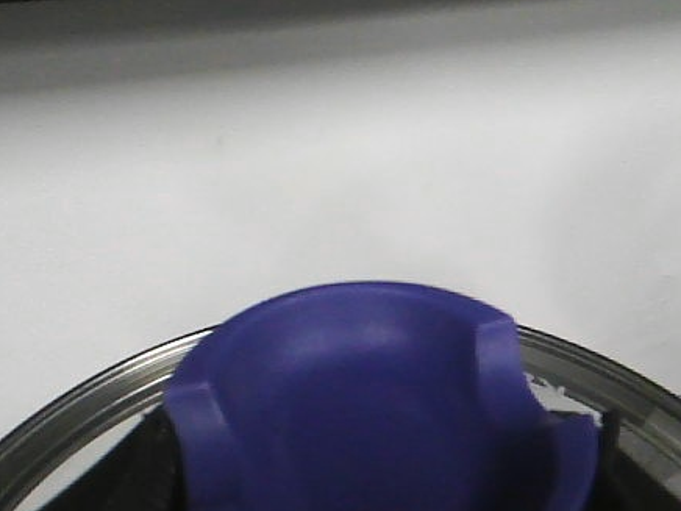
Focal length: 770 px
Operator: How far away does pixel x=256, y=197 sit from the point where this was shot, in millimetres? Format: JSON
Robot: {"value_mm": 361}
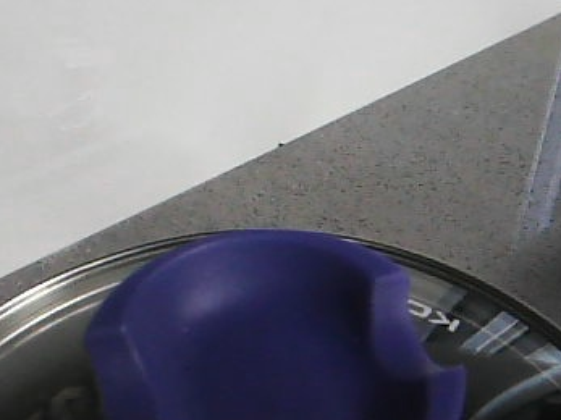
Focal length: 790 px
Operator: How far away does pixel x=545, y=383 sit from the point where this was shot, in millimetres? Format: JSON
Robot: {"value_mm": 187}
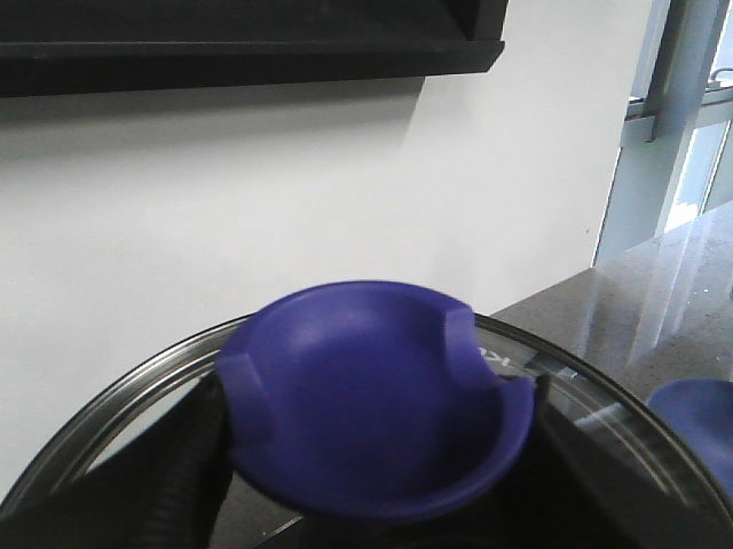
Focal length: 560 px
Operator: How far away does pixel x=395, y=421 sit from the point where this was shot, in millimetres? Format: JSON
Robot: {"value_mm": 104}
